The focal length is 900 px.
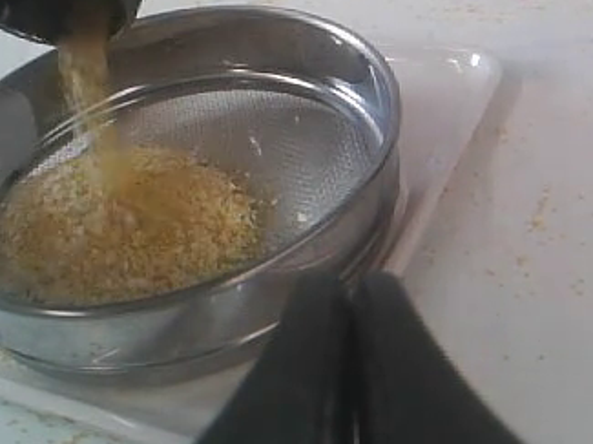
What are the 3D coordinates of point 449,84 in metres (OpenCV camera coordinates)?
(0.079, -0.070, 0.456)

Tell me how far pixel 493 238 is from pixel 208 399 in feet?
0.425

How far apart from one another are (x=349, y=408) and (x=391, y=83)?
0.288m

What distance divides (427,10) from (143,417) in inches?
11.91

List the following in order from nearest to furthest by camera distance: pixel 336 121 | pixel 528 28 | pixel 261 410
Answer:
pixel 261 410 → pixel 336 121 → pixel 528 28

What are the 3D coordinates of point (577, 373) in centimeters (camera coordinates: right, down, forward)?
(9.6, 5.1, 31.4)

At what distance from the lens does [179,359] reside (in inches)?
13.12

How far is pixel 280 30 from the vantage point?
441mm

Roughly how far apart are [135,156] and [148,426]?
136 millimetres

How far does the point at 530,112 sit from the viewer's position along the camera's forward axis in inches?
16.89

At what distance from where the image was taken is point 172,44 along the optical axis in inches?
18.21

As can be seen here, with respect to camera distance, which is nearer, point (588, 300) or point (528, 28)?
point (588, 300)

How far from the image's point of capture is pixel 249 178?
0.427 m

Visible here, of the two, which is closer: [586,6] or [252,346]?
[252,346]

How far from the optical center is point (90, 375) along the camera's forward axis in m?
0.342

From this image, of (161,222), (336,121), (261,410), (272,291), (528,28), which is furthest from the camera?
(528,28)

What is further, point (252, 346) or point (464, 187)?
point (464, 187)

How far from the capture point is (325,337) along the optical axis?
0.099 metres

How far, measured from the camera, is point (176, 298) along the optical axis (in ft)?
1.011

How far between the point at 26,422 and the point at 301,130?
18.3 centimetres

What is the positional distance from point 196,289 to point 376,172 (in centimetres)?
8.4

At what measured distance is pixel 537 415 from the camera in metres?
0.306

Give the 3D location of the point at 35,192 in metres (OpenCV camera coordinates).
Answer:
(-0.114, -0.013, 0.400)
